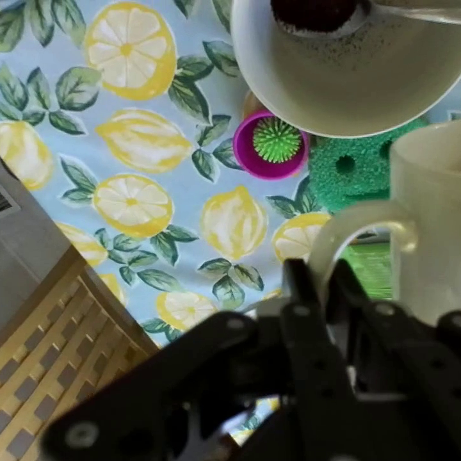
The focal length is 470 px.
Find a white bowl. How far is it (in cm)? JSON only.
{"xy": [349, 87], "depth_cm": 33.5}
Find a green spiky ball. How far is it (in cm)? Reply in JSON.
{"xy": [277, 138], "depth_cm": 36.5}
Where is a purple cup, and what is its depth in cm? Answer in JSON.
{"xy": [272, 171], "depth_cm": 38.4}
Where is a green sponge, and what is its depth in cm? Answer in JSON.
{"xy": [349, 162], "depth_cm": 36.4}
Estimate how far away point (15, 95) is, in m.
0.417
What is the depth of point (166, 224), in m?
0.478
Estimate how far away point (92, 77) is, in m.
0.396
